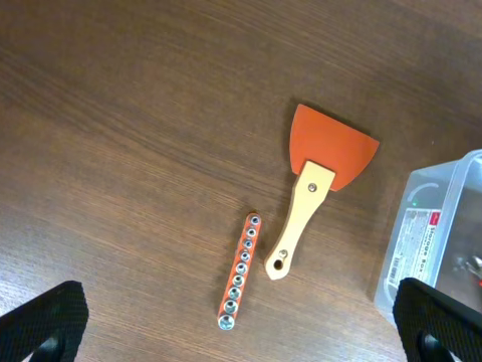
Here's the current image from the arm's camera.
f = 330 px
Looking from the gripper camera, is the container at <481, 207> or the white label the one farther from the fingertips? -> The container.
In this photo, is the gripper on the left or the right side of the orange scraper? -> Left.
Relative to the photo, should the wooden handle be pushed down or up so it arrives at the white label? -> Down.
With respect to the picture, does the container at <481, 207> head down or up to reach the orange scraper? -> Up.
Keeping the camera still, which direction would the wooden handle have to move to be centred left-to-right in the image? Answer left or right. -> Left.
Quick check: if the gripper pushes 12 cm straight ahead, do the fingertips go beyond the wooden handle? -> No.
